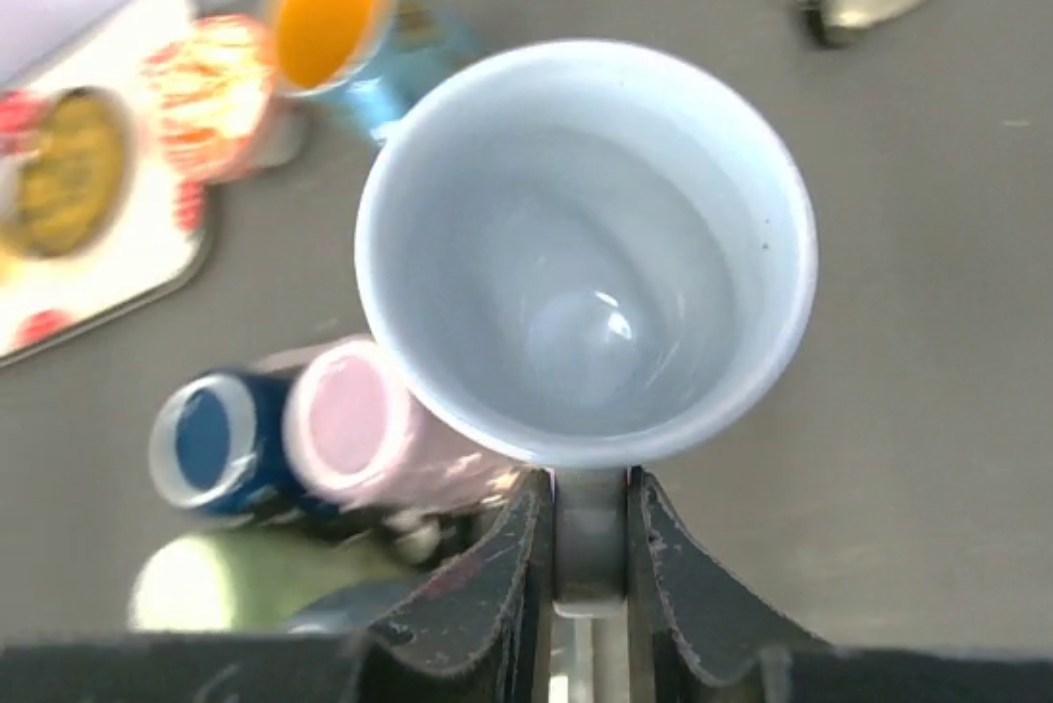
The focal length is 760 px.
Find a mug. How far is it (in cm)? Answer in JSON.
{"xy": [588, 287], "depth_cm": 17.5}
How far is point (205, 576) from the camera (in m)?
0.39
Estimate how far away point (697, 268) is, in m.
0.16
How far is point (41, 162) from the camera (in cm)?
66.5
